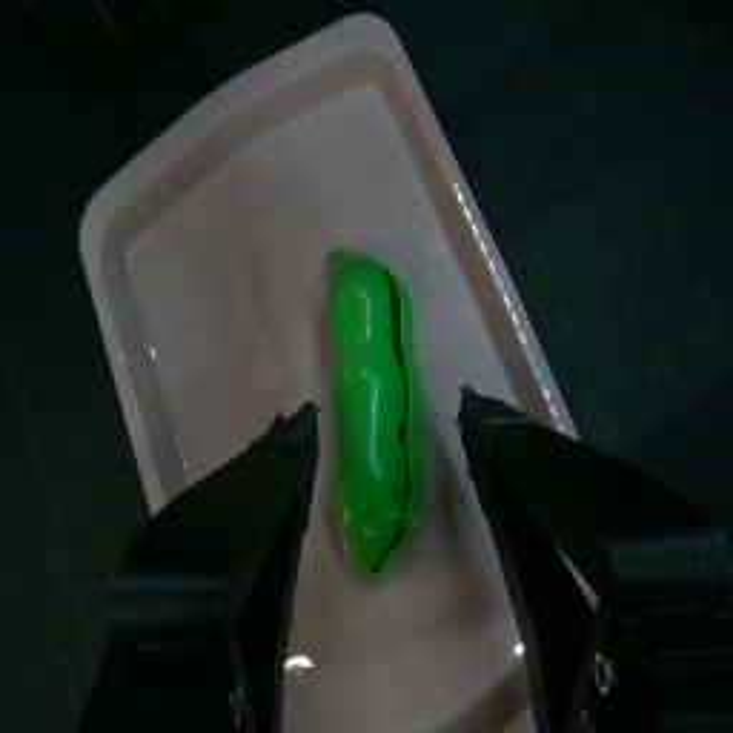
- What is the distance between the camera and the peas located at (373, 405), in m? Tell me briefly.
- 0.159 m or so.
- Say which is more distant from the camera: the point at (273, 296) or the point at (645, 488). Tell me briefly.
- Looks like the point at (273, 296).
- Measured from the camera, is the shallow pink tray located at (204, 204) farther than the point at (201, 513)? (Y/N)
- Y.
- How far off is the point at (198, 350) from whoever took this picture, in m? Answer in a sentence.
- That's 0.200 m.
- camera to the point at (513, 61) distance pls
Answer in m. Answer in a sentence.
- I'd estimate 0.207 m.
